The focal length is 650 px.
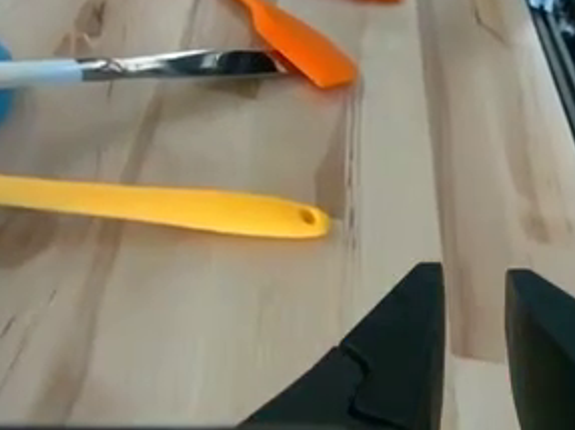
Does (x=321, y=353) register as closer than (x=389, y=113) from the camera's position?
Yes

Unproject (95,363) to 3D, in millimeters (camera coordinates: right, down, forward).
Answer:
(-56, 45, 212)

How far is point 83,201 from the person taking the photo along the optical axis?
9.35 inches

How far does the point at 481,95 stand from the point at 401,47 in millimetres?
56

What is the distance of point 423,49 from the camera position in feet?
1.260

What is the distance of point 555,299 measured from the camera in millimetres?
85

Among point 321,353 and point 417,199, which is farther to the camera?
point 417,199

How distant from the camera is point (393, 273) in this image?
10.31 inches

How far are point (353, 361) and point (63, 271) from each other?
0.579 ft

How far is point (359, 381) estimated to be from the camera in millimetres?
68

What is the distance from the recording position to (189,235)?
252 millimetres

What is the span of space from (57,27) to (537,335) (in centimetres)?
28.9

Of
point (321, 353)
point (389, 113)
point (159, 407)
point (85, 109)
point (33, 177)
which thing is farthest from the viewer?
point (389, 113)

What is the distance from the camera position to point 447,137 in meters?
0.331

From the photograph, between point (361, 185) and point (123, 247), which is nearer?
point (123, 247)

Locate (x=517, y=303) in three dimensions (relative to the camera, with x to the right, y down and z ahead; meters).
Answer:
(0.032, 0.012, 0.087)

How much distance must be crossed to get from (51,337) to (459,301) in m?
0.148

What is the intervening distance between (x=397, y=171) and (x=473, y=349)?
0.095 meters

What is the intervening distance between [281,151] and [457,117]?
0.362 feet

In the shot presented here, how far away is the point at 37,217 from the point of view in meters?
0.243

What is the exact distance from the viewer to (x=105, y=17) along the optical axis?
328 mm

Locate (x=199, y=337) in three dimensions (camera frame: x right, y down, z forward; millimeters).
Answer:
(-28, 40, 225)

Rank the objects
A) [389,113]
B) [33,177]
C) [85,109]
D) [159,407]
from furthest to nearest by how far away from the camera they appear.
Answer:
[389,113]
[85,109]
[33,177]
[159,407]
